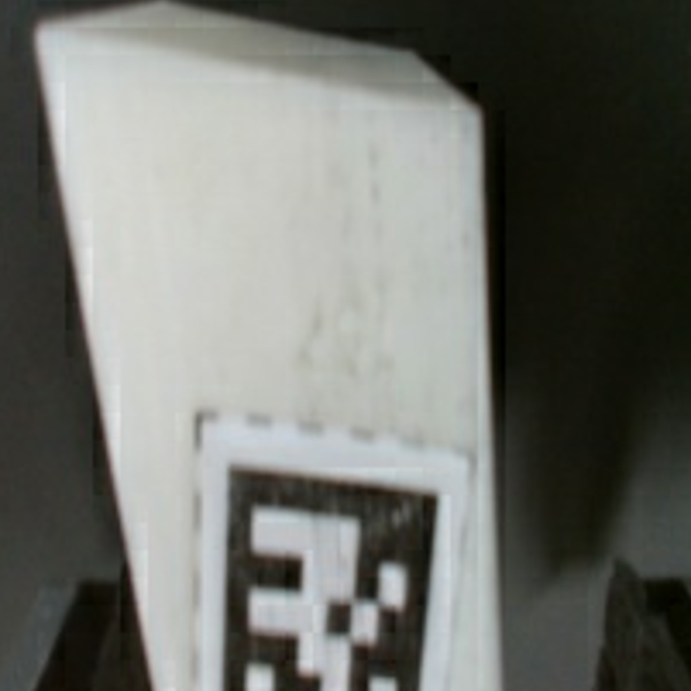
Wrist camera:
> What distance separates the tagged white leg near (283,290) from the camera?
Approximately 48 millimeters
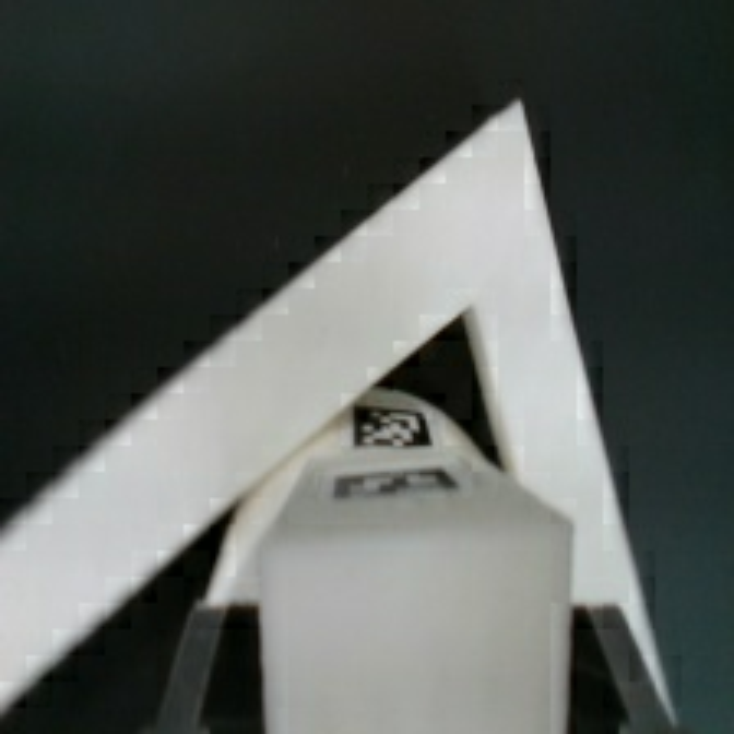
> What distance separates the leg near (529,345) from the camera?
Approximately 126 millimeters
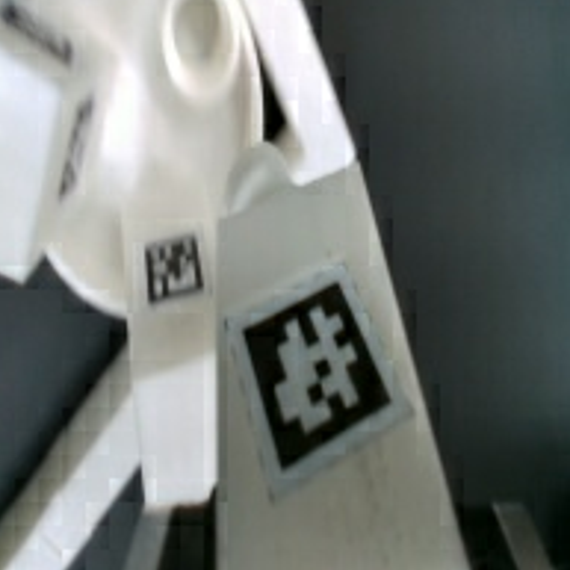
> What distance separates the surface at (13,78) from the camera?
Approximately 126 millimeters
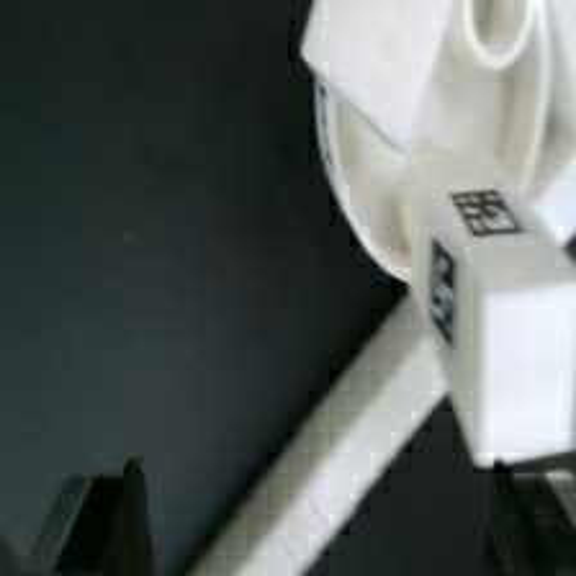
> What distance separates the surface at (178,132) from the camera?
Approximately 201 millimeters
